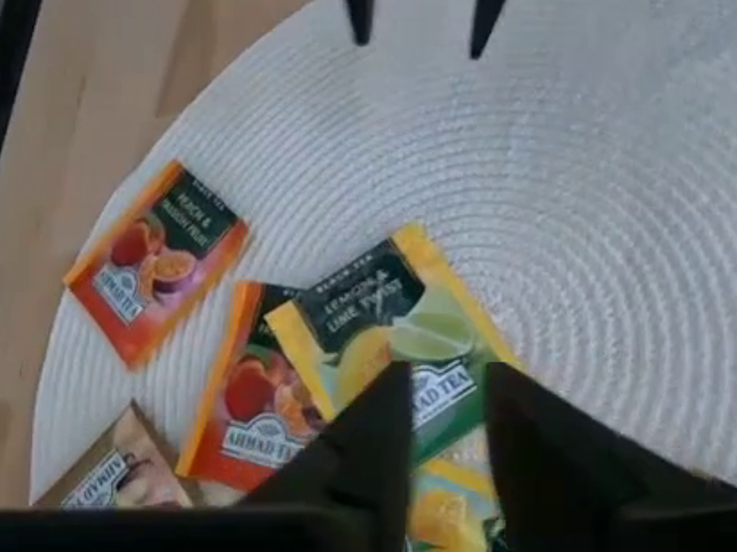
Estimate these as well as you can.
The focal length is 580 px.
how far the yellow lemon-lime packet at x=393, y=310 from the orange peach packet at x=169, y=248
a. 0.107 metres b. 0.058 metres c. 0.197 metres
a
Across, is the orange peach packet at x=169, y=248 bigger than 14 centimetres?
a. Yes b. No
b
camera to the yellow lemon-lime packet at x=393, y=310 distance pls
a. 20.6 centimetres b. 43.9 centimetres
a
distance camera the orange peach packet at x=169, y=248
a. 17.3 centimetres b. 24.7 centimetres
b
